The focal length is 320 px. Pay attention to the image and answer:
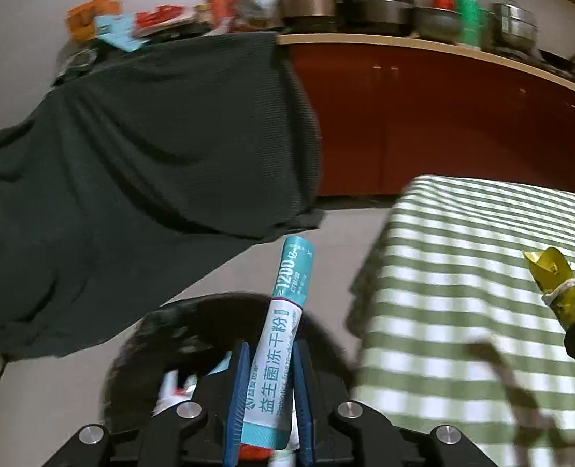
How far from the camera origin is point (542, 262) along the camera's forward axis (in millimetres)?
140

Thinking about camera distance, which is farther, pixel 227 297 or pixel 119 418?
pixel 227 297

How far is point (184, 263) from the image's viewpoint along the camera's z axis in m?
1.200

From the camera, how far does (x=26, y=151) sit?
1017mm

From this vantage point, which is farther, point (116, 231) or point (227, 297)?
point (116, 231)

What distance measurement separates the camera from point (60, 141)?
1.082m

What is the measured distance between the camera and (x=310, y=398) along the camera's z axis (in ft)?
0.259

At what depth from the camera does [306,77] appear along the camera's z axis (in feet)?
3.598

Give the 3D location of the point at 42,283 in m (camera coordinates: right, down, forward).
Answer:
(-0.975, 0.170, 0.994)

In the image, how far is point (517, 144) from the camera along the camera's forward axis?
3.914ft

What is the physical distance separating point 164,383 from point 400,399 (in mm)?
255

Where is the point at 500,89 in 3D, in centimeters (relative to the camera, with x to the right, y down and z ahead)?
(92.9, -66.0, 106.9)

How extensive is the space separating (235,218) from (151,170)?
0.411 meters

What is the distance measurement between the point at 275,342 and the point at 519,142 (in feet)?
5.307

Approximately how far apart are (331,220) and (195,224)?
0.581 metres

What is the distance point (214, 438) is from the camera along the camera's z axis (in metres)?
0.064

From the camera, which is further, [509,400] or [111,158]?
[111,158]
